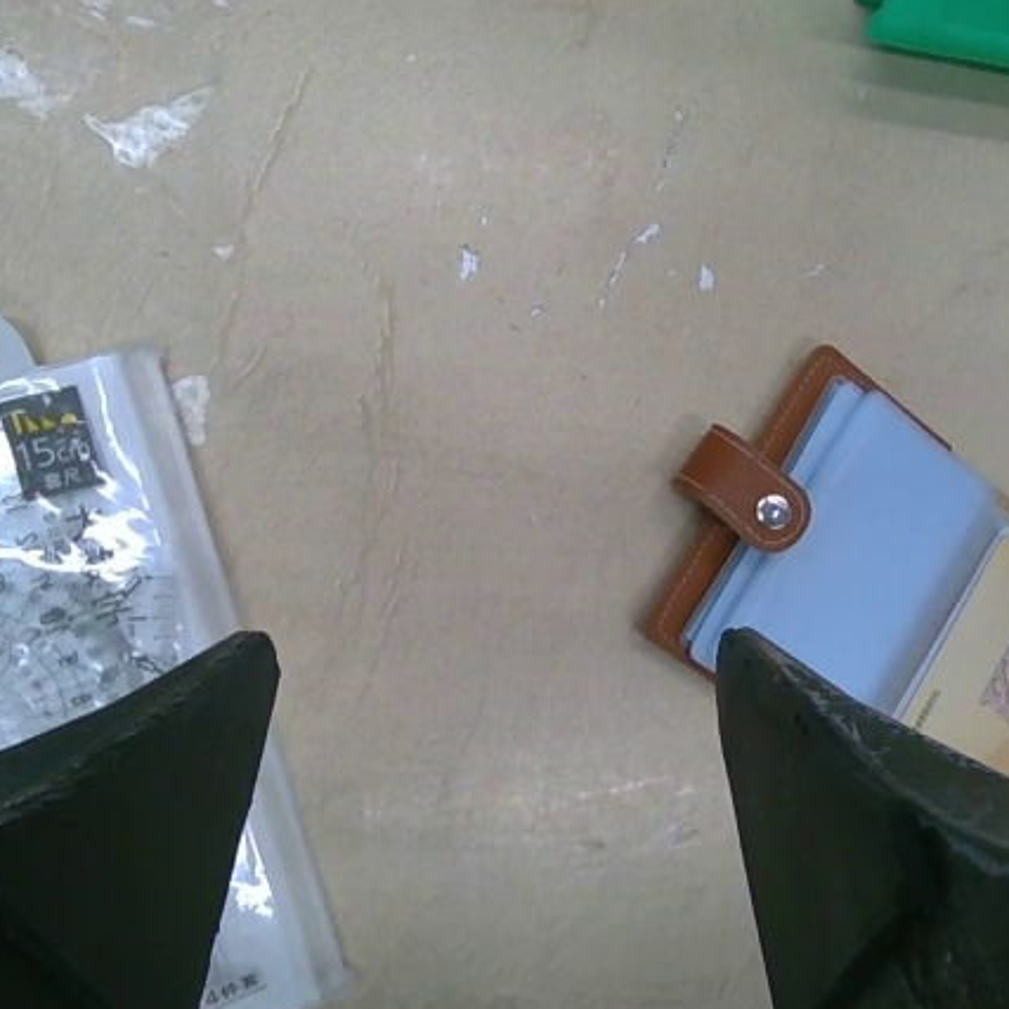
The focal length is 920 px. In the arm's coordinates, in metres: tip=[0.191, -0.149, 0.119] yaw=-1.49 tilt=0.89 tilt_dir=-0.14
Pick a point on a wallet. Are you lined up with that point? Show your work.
Wallet: at (854, 542)
Going straight down, the gripper lands at: (404, 600)
Error right in the picture ≈ 0.131 m
Error up in the picture ≈ 0.016 m
Picture right, in the arm's axes = (cos(yaw), sin(yaw)) = (cos(-1.49), sin(-1.49)) = (0.081, -0.997)
Picture up, in the arm's axes = (-sin(yaw), cos(yaw)) = (0.997, 0.081)
Move = error right × picture right + error up × picture up = 0.131 × (0.081, -0.997) + 0.016 × (0.997, 0.081) = (0.027, -0.129) m
New position = tip + move = (0.191, -0.149) + (0.027, -0.129) = (0.218, -0.278) m
Distance to move = √(0.027² + (-0.129)²) = 0.132 m
Lined up (within 0.02 m)? 0.132 ≥ 0.02, so no
